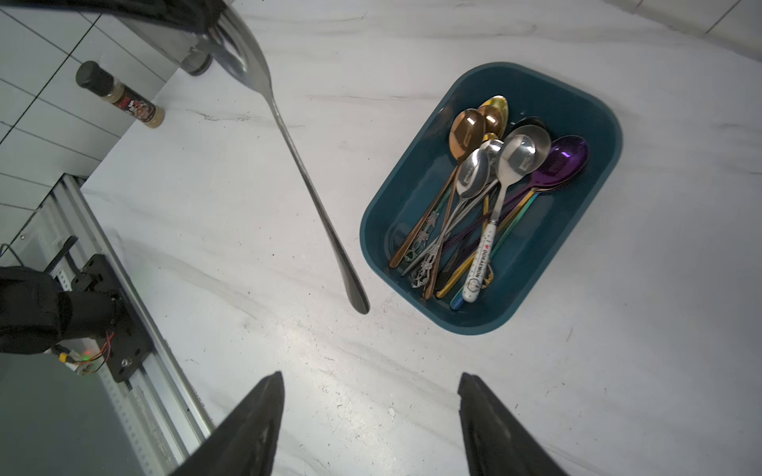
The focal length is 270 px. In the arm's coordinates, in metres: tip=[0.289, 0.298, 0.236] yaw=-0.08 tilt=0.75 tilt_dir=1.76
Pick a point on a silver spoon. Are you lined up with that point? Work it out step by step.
Silver spoon: pixel (520, 159)
Spot straight below the gripper: (418, 336)
Error right in the image ≈ 0.116 m
Error up in the image ≈ 0.172 m
Image right, in the arm's axes = (cos(yaw), sin(yaw)) = (cos(-0.08), sin(-0.08)) = (0.997, -0.080)
Image up, in the arm's axes = (-sin(yaw), cos(yaw)) = (0.080, 0.997)
Move = error right × image right + error up × image up = 0.116 × (0.997, -0.080) + 0.172 × (0.080, 0.997) = (0.129, 0.162) m
Target = tip + move = (0.289, 0.298) + (0.129, 0.162) = (0.418, 0.460) m
Length of the move = √(0.129² + 0.162²) = 0.207 m
Lined up (within 0.02 m)? 0.207 ≥ 0.02, so no
